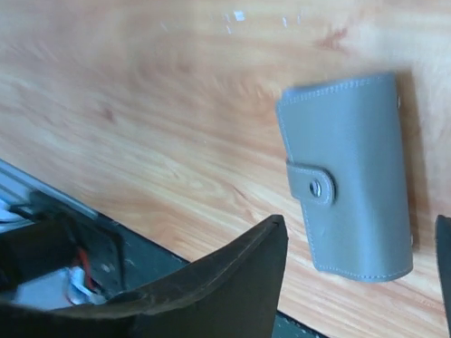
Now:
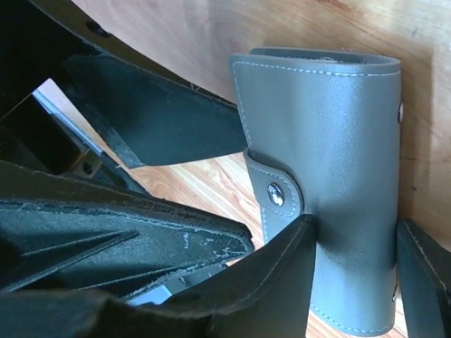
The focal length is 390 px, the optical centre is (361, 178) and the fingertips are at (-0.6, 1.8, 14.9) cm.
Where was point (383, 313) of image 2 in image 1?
[400, 258]
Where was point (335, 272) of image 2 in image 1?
[358, 229]
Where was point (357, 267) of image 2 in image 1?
[375, 218]
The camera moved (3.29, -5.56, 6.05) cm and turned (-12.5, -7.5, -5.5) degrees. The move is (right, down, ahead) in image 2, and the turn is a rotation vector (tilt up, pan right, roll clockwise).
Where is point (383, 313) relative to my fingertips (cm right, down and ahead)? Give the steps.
Same point in image 1: (400, 258)
Lens distortion: small
With the camera's turn undone = (400, 258) rotated by (12.5, 7.5, 5.5) degrees = (447, 178)
Parallax in y = 178 - 313 = -135 px
Pixels from centre = 178 - 178 = 0 px
Depth = (focal length * move down - pixels from centre * move ahead) / parallax = (390 * (-5.56) - 0 * 6.05) / (-135) = (-2168.4 - 0) / (-135) = -2168.4 / (-135) = 16.1 cm
Right of the camera = (x - centre x) * depth / focal length = (383 - 361) * 16.1 / 390 = 0.9 cm
Down from the camera = (y - centre y) * depth / focal length = (313 - 178) * 16.1 / 390 = 5.6 cm
Offset = (right, down, depth) - fingertips = (0.9, 5.6, 16.1) - (-0.6, 1.8, 14.9) = (1.5, 3.8, 1.2) cm
Would the fingertips close on that exact spot? no
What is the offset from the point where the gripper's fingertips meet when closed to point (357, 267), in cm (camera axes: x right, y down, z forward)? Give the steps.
Same point in image 1: (375, 218)
Lens distortion: small
With the camera's turn undone = (375, 218) rotated by (12.5, 7.5, 5.5) degrees = (427, 136)
Parallax in y = 136 - 267 = -131 px
Pixels from centre = 136 - 178 = -42 px
Depth = (focal length * move down - pixels from centre * move ahead) / parallax = (390 * (-5.56) - (-42) * 6.05) / (-131) = (-2168.4 - (-254.1)) / (-131) = -1914.3 / (-131) = 14.6 cm
Right of the camera = (x - centre x) * depth / focal length = (357 - 361) * 14.6 / 390 = -0.1 cm
Down from the camera = (y - centre y) * depth / focal length = (267 - 178) * 14.6 / 390 = 3.3 cm
Offset = (right, down, depth) - fingertips = (-0.1, 3.3, 14.6) - (-0.6, 1.8, 14.9) = (0.5, 1.5, -0.3) cm
Would the fingertips close on that exact spot? yes
